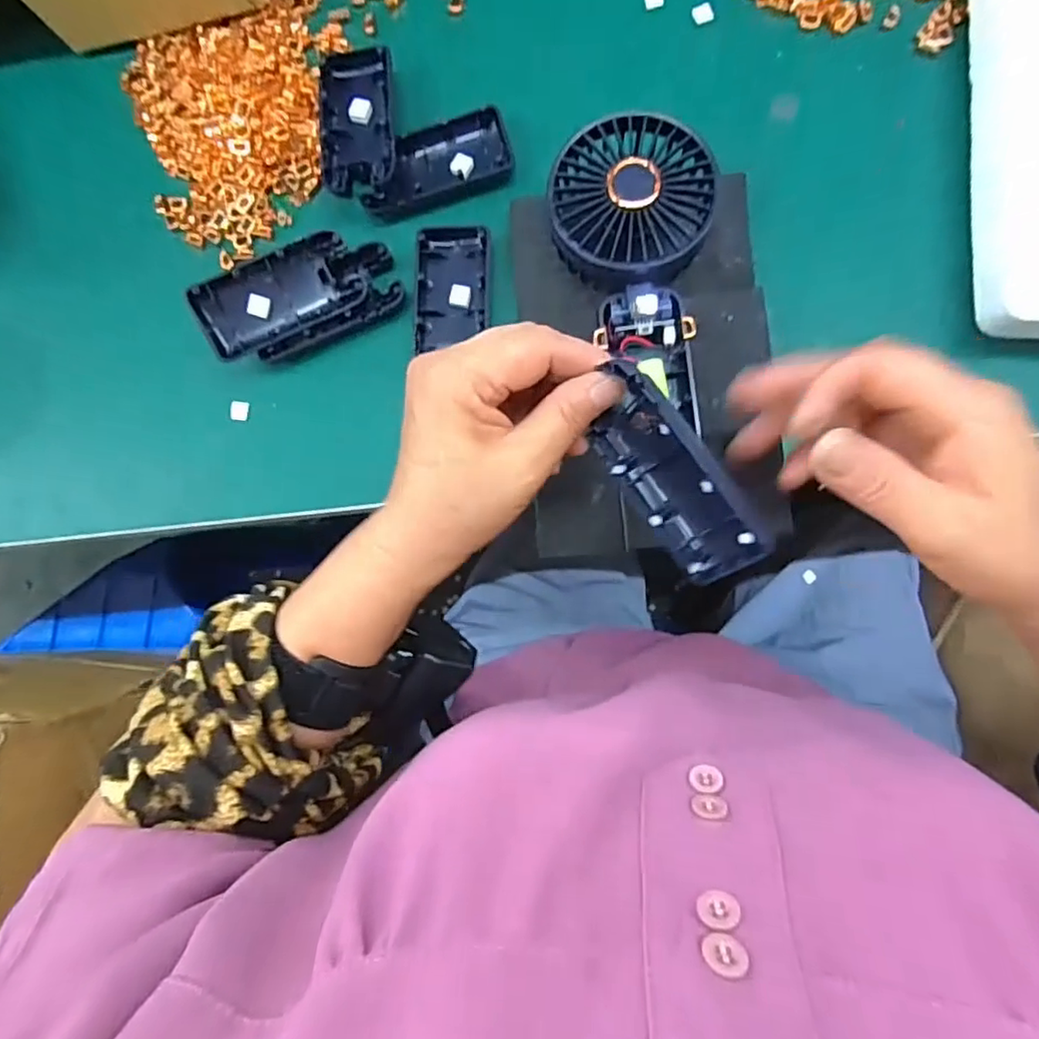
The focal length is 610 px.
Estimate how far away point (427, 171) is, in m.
0.358
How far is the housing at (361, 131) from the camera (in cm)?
36.4
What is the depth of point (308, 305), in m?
0.341
